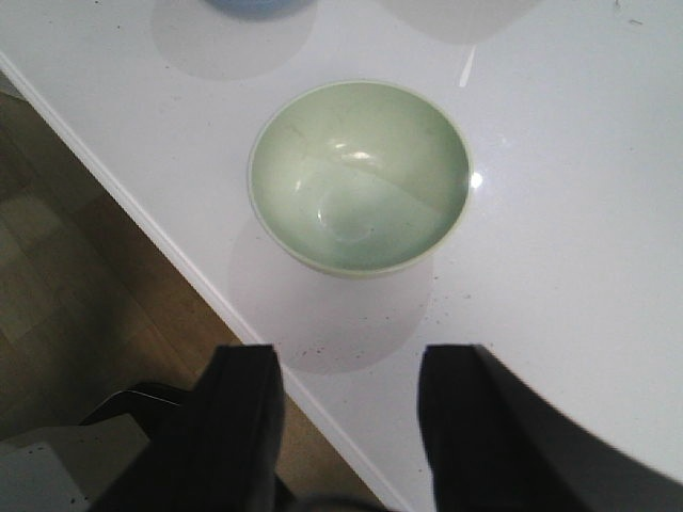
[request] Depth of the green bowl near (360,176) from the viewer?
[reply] 34.8 centimetres
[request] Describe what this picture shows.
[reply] A gripper with two dark fingers is above a white table holding a pale green bowl, with part of a blue object at the top edge and a brown floor below.
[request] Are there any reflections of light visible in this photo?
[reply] Yes, bright spots of light reflect off the shiny surfaces.
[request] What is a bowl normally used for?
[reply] Holding or serving food
